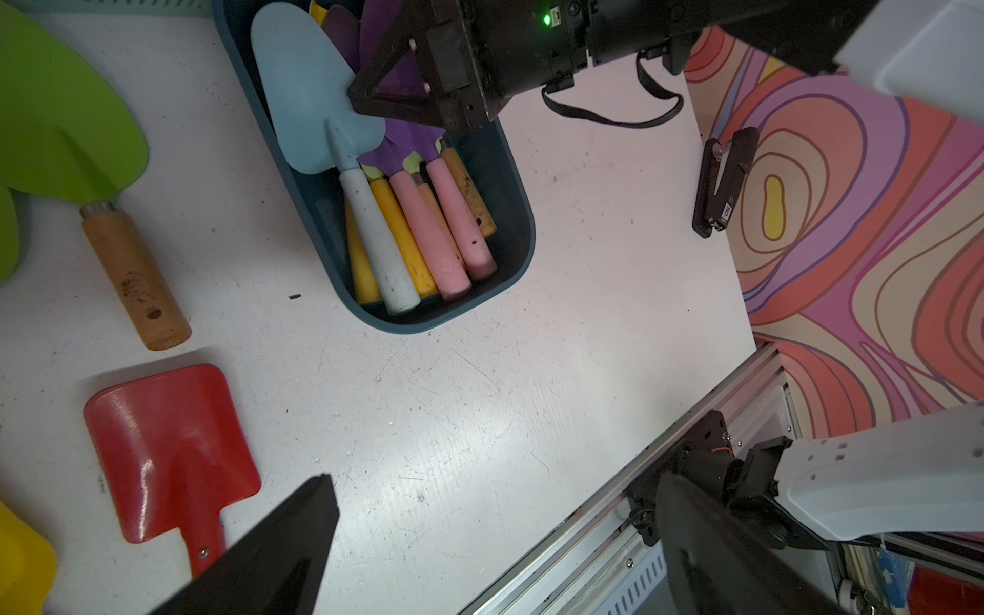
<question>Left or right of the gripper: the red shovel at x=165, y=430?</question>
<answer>Left</answer>
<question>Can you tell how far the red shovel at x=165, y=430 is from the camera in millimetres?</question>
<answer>Approx. 209 mm</answer>
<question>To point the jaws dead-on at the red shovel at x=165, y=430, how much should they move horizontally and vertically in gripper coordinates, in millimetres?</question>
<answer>200 mm to the left; 72 mm down</answer>
